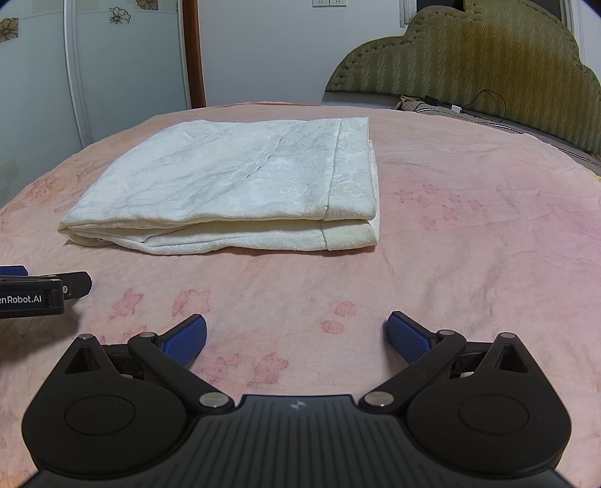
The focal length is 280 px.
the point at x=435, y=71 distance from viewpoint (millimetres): 1029
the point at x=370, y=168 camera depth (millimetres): 221
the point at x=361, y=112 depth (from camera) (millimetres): 566
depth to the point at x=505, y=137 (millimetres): 488
